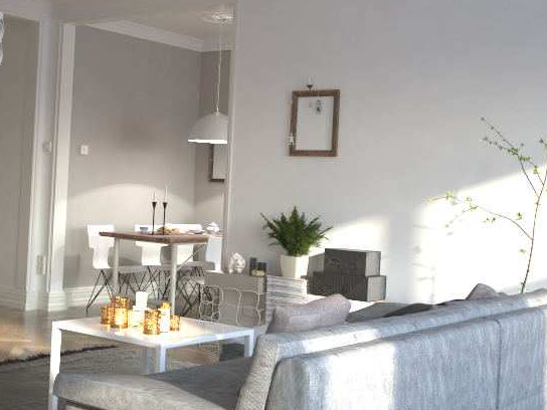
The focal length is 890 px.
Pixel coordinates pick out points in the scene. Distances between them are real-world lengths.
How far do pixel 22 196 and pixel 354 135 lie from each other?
3.40 meters

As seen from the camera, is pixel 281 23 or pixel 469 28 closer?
pixel 469 28

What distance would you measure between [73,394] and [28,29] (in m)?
5.57

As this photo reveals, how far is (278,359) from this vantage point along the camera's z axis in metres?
2.74

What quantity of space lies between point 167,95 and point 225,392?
20.7 ft

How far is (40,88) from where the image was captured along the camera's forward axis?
793 cm

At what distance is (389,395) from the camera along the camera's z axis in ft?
10.1

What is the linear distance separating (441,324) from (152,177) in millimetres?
5959

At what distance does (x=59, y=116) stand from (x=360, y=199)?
126 inches

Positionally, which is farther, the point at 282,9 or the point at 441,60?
the point at 282,9

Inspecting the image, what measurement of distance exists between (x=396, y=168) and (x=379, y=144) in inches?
8.2

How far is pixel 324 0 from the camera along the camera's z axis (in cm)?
631

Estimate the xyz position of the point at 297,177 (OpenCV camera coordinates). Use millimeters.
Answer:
(167, -200, 6429)

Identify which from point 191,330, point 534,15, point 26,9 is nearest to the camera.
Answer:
point 191,330

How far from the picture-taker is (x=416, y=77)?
19.3ft

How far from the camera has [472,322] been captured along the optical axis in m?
3.74

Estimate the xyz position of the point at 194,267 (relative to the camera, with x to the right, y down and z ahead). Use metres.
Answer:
(-0.87, 0.69, 9.76)

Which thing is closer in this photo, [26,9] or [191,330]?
[191,330]

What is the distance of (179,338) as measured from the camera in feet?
13.2

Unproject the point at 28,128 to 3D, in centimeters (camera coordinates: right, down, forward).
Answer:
(-223, -70, 796)

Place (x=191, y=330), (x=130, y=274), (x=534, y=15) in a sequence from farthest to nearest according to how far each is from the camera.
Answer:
(x=130, y=274) > (x=534, y=15) > (x=191, y=330)

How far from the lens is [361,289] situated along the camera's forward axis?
19.1 feet

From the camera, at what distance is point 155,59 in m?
9.15
